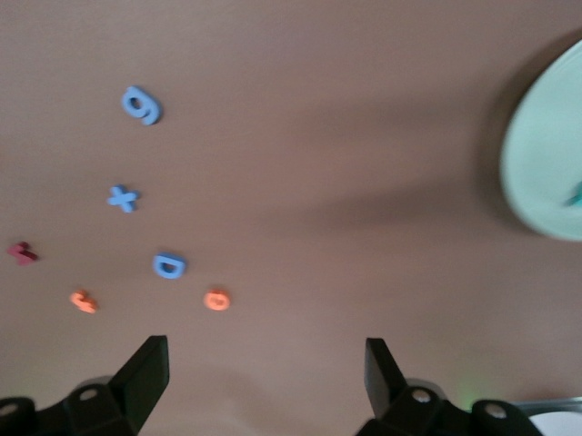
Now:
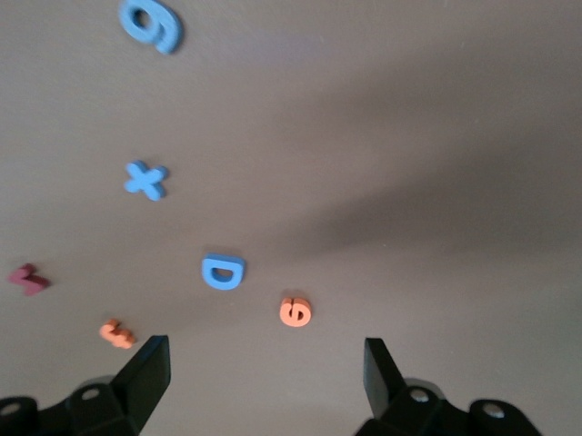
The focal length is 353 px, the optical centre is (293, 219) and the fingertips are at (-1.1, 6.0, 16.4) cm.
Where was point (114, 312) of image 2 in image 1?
[83, 284]
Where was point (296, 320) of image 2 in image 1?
[218, 305]
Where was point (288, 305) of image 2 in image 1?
[213, 295]
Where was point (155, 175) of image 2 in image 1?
[131, 196]
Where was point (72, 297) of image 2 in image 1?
[53, 270]
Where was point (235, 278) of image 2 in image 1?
[178, 271]
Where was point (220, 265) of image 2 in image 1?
[168, 261]
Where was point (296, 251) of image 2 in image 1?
[226, 257]
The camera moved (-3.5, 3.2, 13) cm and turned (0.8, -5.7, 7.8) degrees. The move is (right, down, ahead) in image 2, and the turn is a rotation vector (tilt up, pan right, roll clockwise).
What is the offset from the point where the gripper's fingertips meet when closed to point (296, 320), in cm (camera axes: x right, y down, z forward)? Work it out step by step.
Same point in image 1: (218, 305)
Lens distortion: small
Corrected for the turn = (218, 305) rotated by (-0.8, 5.7, -7.8) degrees = (266, 316)
Disparity in x = 266 - 296 = -30 px
Pixels from centre = 266 - 293 = -27 px
Depth = (focal length × move right - pixels from centre × move ahead) / disparity = (353 × (-3.5) - (-27) × 13) / (-30) = (-1235.5 - (-351)) / (-30) = -884.5 / (-30) = 29.5 cm
Right of the camera = (x - centre x) × depth / focal length = (296 - 293) × 29.5 / 353 = 0.3 cm
Down from the camera = (y - centre y) × depth / focal length = (320 - 219) × 29.5 / 353 = 8.4 cm
Offset = (right, down, depth) - fingertips = (0.3, 8.4, 29.5) - (-1.1, 6.0, 16.4) = (1.4, 2.4, 13.1) cm
Would closing now pinch that exact spot? no
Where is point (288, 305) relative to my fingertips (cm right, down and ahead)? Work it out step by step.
Same point in image 1: (213, 295)
Lens distortion: small
Corrected for the turn = (213, 295) rotated by (-0.8, 5.7, -7.8) degrees = (260, 307)
Disparity in x = 260 - 288 = -28 px
Pixels from centre = 260 - 293 = -33 px
Depth = (focal length × move right - pixels from centre × move ahead) / disparity = (353 × (-3.5) - (-33) × 13) / (-28) = (-1235.5 - (-429)) / (-28) = -806.5 / (-28) = 28.8 cm
Right of the camera = (x - centre x) × depth / focal length = (288 - 293) × 28.8 / 353 = -0.4 cm
Down from the camera = (y - centre y) × depth / focal length = (305 - 219) × 28.8 / 353 = 7.0 cm
Offset = (right, down, depth) - fingertips = (-0.4, 7.0, 28.8) - (-1.1, 6.0, 16.4) = (0.7, 1.0, 12.4) cm
Would closing now pinch that exact spot? no
